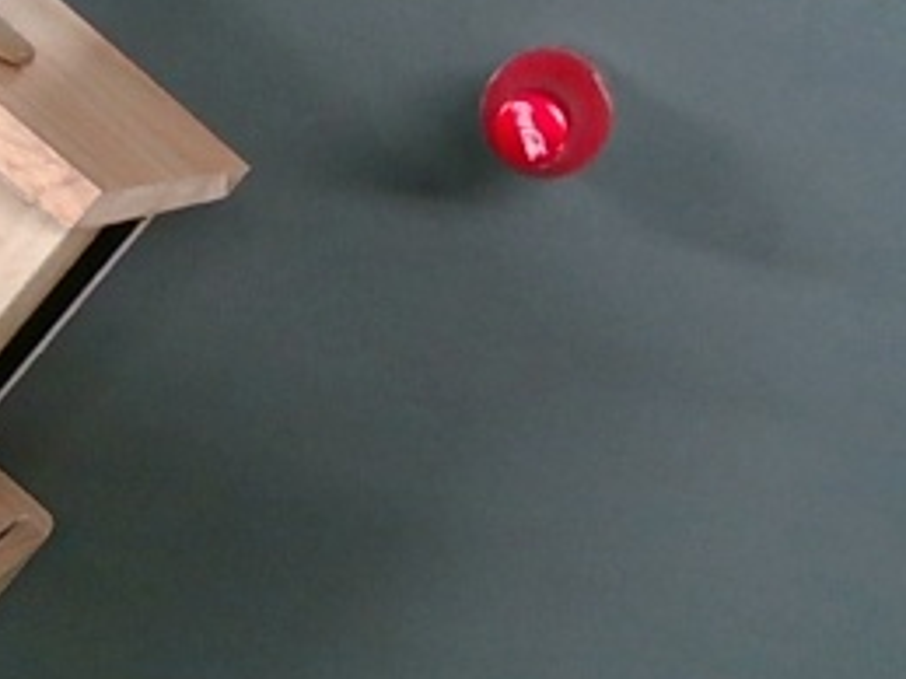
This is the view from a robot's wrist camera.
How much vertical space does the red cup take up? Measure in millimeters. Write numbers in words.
One hundred eighty-seven millimetres.
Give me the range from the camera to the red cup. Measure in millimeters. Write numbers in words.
Four hundred sixty-four millimetres.
